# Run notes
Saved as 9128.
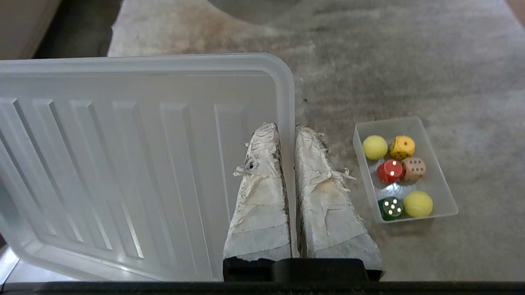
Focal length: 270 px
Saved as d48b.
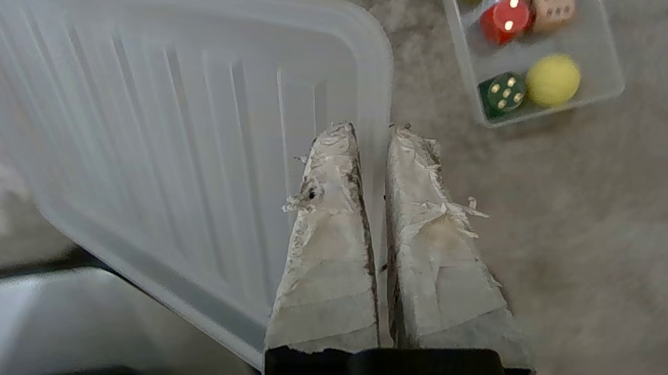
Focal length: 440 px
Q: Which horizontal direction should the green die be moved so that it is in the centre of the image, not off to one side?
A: Left.
